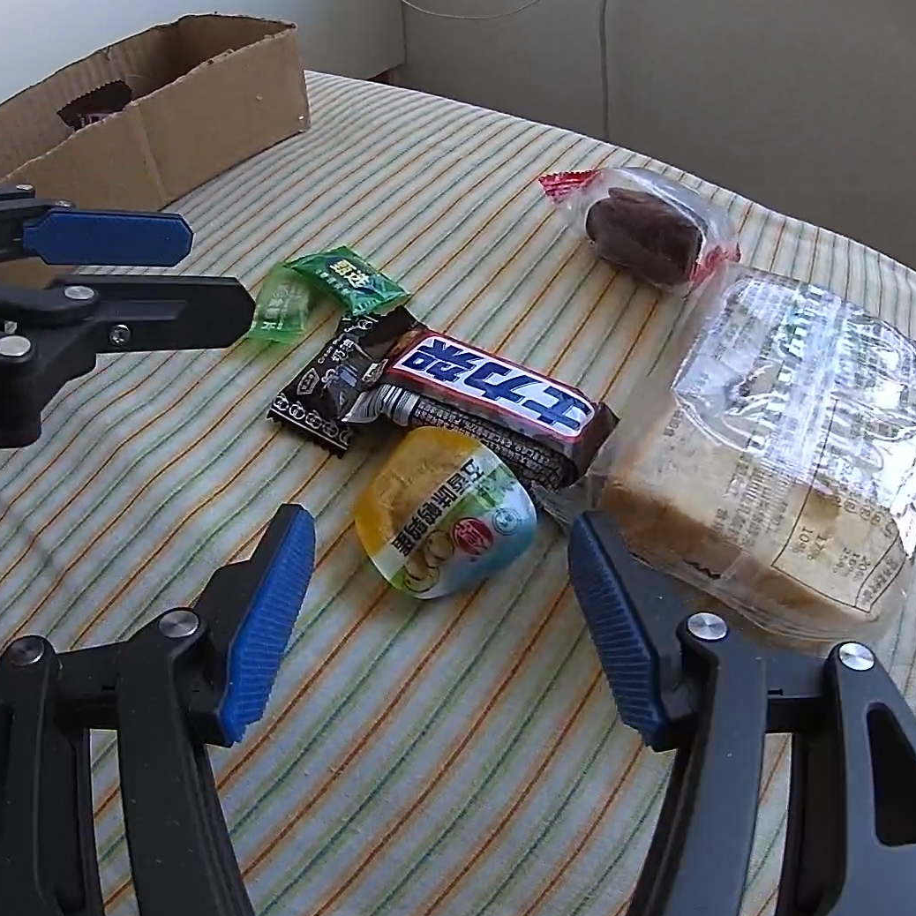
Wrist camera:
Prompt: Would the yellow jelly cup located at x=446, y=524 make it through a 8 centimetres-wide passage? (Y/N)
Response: Y

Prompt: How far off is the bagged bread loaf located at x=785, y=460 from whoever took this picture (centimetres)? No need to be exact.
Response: About 10 centimetres from the camera.

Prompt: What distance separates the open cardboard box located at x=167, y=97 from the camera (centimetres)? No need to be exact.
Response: Looks like 20 centimetres.

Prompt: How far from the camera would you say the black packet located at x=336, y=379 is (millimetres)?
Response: It's about 157 millimetres away.

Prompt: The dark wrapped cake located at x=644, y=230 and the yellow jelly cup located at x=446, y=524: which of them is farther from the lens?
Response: That would be the dark wrapped cake.

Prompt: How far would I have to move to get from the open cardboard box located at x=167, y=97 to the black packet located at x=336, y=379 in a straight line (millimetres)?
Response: Close to 162 millimetres.

